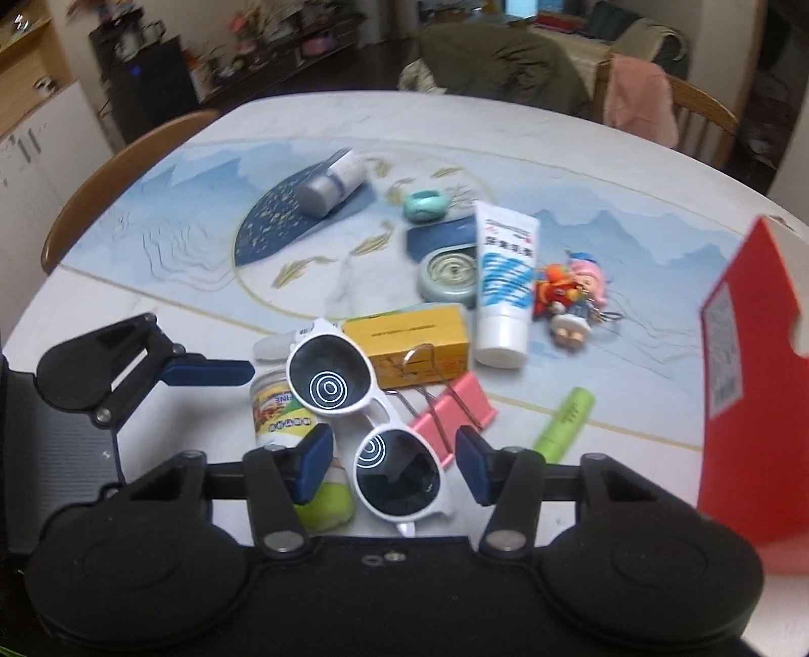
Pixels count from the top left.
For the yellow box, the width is 6 cm.
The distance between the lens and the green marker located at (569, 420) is 19 cm.
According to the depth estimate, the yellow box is 21 cm from the camera.
